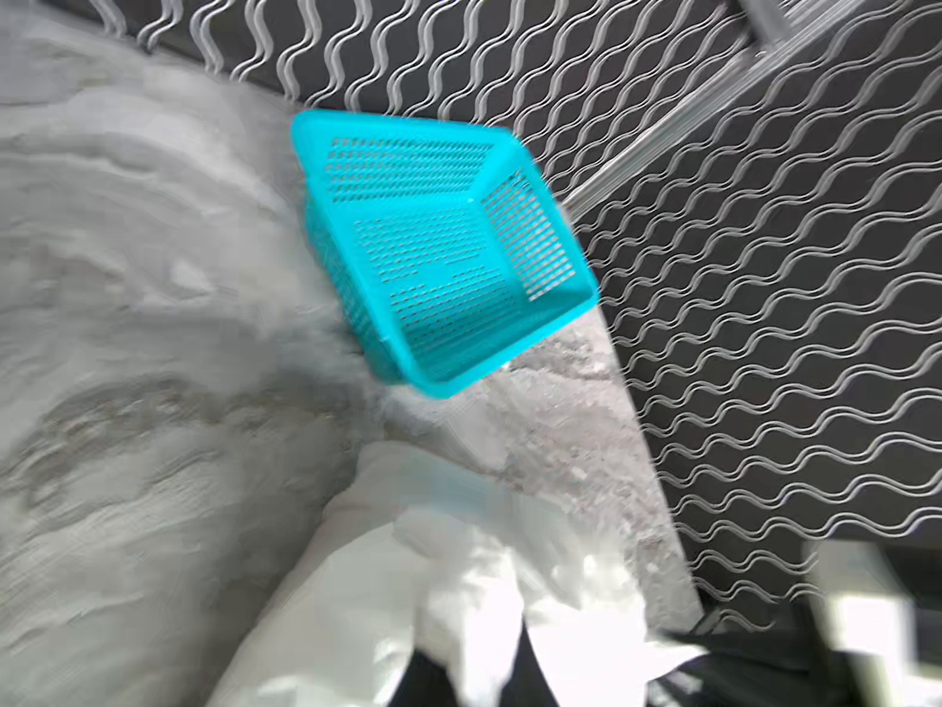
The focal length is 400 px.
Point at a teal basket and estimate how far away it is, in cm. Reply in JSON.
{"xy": [447, 248], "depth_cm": 55.0}
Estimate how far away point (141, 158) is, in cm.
34.3
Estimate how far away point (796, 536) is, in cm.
56.3
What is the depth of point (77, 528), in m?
0.24
